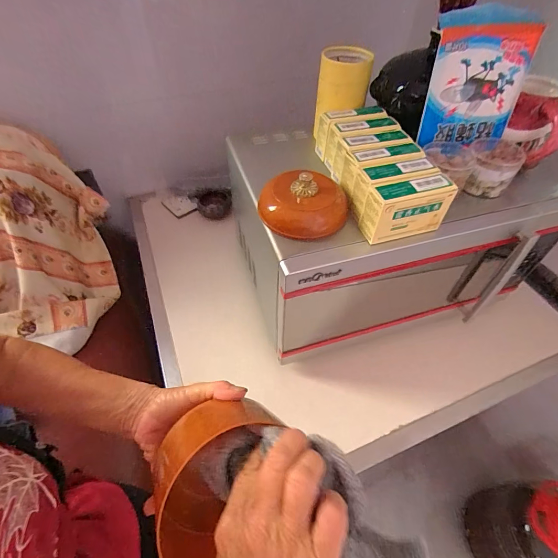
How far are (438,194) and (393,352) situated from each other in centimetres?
35.0

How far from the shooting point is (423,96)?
49.7cm

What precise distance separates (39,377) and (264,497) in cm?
27.5

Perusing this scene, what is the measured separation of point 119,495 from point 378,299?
0.584 metres

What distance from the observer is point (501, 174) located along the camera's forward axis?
48.2 cm

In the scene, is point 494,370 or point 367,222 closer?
point 367,222

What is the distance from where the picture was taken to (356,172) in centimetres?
44.7

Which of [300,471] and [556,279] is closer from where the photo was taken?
[300,471]

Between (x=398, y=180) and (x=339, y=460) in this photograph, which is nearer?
(x=339, y=460)

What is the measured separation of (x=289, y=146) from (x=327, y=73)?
0.147 metres

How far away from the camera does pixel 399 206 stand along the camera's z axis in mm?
404

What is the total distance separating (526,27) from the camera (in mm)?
434

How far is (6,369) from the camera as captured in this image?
338 mm

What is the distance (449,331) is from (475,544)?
61.0 centimetres

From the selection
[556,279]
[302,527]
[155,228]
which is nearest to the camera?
[302,527]

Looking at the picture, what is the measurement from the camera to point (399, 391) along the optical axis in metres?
0.606

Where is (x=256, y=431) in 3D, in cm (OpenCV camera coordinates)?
(-1.8, 12.2, 26.4)

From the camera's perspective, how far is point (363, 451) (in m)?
0.555

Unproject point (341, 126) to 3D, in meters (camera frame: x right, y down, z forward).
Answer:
(0.096, -0.233, 0.507)

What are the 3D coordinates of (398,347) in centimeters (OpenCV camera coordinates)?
(23.9, 13.7, 66.3)

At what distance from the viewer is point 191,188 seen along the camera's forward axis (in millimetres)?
914

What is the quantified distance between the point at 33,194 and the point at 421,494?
124.4cm

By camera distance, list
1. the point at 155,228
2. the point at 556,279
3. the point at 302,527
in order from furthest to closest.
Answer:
1. the point at 155,228
2. the point at 556,279
3. the point at 302,527
